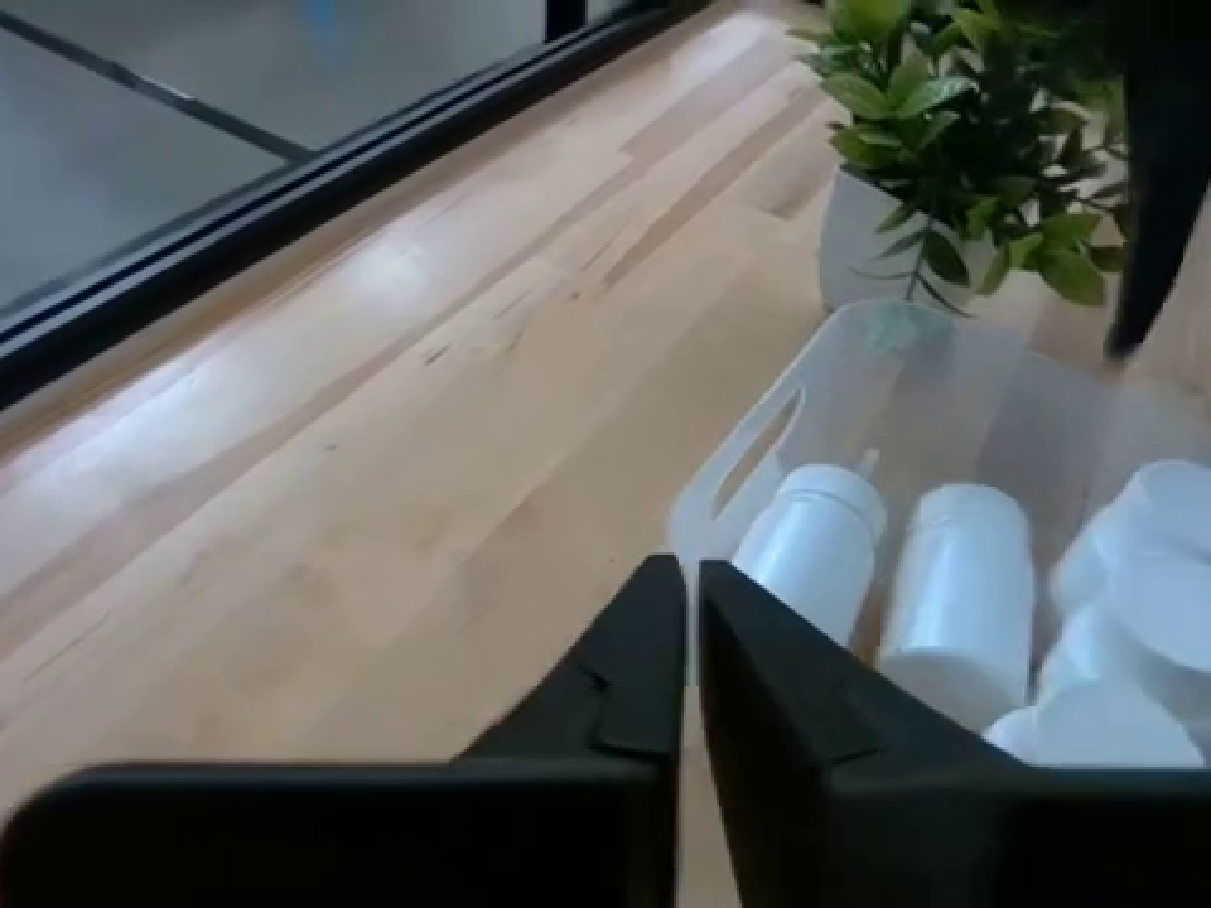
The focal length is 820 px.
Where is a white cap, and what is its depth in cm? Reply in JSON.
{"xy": [828, 480], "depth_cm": 26.0}
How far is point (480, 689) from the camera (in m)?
0.248
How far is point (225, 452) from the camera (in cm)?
30.3
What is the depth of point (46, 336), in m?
0.318
